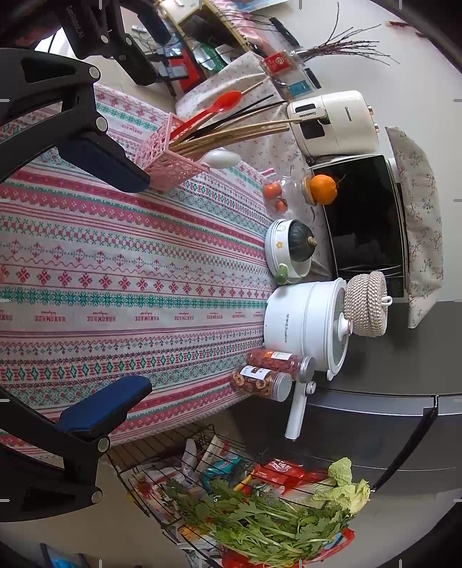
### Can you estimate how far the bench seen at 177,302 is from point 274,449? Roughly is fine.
Best guess: 94 centimeters.

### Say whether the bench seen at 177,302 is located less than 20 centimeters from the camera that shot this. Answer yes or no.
No.

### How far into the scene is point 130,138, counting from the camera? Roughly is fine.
It's 28 centimeters away.

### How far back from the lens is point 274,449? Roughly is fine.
Roughly 79 centimeters from the viewpoint.

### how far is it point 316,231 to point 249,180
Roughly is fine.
roughly 31 centimeters

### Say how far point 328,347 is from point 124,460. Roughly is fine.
I get 53 centimeters.

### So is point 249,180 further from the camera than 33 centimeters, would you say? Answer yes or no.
Yes.

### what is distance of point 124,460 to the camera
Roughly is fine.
I'd say 37 centimeters.

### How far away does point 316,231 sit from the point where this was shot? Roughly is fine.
About 66 centimeters from the camera.

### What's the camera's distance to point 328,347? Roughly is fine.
Depth: 38 centimeters.

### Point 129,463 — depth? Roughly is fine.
Roughly 36 centimeters from the viewpoint.

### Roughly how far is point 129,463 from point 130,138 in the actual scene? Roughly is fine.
About 67 centimeters.

